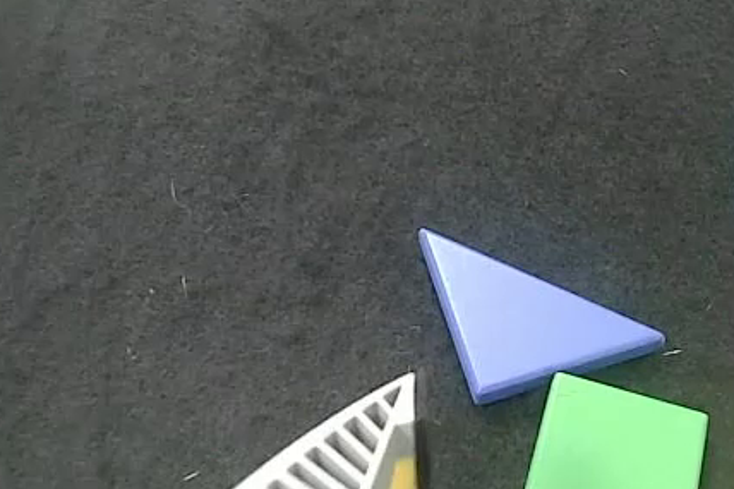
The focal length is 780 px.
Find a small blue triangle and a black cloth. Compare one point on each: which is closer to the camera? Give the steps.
Small blue triangle: at (522, 330), depth ≈ 18.1 cm
Black cloth: at (239, 72), depth ≈ 23.2 cm
Depths: 18.1 < 23.2
Closer to the camera: small blue triangle
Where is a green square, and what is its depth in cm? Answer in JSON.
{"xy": [616, 462], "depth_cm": 16.4}
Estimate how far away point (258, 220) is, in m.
0.206
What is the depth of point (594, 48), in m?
0.239
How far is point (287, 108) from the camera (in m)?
0.225
